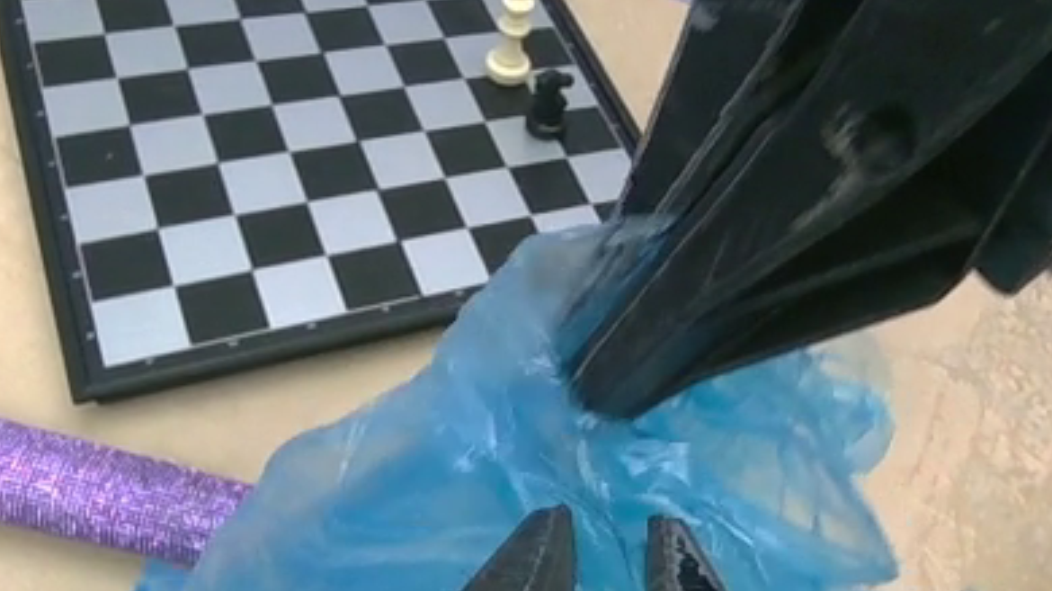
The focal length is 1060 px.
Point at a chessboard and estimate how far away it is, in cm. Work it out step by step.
Position in the image: (279, 163)
Endpoints: (25, 175), (595, 56)
Span in the image = √((595 − 25)² + (175 − 56)²) = 582 px
True span ≈ 31.5 cm
Distance from the camera = focal length × true span ÷ span in the image = 1060 × 31.5 ÷ 582 = 57.4 cm
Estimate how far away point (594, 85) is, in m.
0.630
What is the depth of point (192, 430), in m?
0.467
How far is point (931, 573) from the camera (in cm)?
51.9
